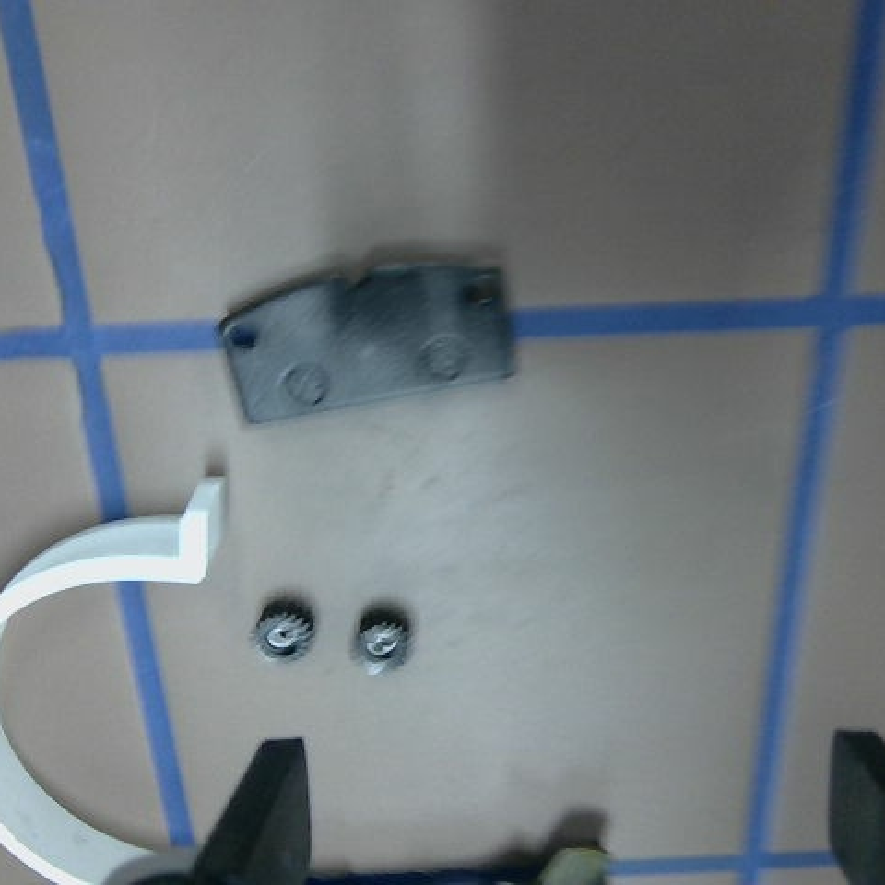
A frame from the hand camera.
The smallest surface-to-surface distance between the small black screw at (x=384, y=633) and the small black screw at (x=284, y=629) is 16 millimeters.
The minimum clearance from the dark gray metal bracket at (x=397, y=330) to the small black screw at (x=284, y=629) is 76 millimeters.
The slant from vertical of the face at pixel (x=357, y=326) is 87 degrees.
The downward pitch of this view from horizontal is 68 degrees.
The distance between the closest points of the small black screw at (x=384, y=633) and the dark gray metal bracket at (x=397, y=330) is 84 millimeters.
